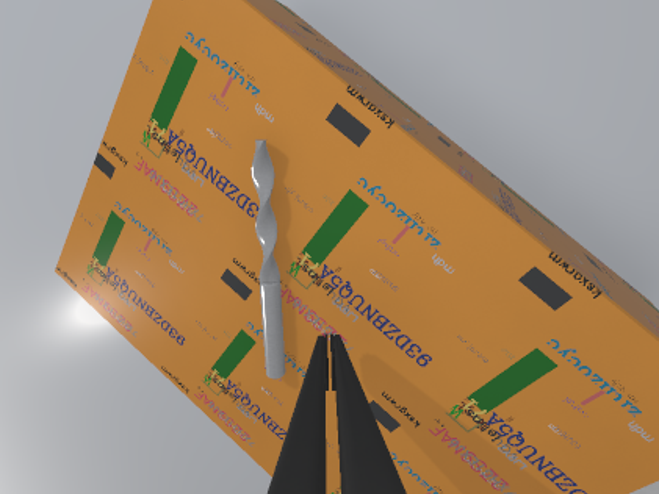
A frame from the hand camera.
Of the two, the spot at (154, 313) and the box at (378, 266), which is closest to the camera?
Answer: box at (378, 266)
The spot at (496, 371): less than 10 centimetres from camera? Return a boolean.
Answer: false
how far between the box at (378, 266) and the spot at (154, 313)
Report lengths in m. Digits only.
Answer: 0.124
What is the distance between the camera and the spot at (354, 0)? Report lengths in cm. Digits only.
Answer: 20.8
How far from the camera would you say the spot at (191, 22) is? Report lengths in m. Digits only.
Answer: 0.143
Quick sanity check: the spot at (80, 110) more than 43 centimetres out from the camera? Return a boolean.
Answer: false
